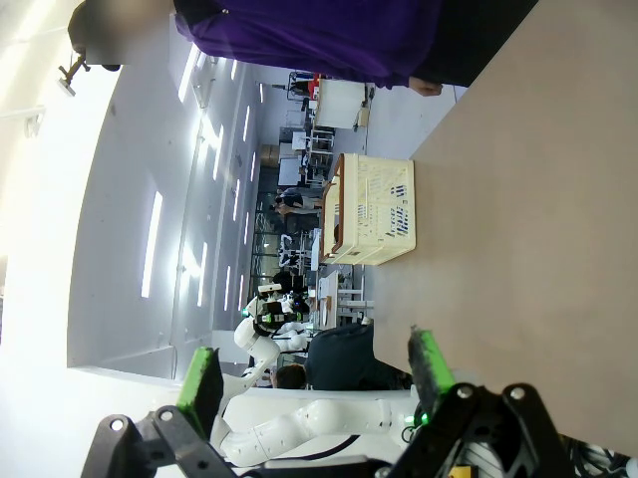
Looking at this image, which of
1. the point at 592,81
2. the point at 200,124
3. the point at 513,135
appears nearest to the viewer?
the point at 592,81

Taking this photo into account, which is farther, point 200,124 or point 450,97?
point 200,124

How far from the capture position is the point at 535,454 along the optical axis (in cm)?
7.3

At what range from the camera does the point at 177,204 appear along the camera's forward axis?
12.039 ft

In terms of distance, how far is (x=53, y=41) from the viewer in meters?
1.920

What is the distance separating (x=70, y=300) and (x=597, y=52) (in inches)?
96.77

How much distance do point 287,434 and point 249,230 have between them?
4337 millimetres

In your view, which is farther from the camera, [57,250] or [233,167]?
[233,167]

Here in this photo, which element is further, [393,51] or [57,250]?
[57,250]

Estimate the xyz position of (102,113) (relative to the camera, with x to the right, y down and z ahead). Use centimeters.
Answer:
(-148.1, -90.7, 200.8)

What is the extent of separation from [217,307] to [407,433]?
4416mm

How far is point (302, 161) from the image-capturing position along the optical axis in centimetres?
506.6

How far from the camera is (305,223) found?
5.322 meters

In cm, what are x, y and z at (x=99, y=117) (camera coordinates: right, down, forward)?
(-149.7, -87.7, 200.1)

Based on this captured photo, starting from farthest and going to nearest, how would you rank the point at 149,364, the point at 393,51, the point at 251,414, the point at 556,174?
the point at 149,364
the point at 251,414
the point at 393,51
the point at 556,174

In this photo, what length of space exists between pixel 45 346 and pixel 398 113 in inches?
145.04

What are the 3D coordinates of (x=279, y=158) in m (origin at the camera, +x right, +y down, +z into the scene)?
(-0.576, -1.276, 5.120)

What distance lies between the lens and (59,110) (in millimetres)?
1934

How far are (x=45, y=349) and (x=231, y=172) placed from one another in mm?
3616

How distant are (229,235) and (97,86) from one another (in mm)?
3101

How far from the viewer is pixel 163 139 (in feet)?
10.209

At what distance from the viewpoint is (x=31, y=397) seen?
5.212ft

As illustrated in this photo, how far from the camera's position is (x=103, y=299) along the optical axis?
2215 millimetres
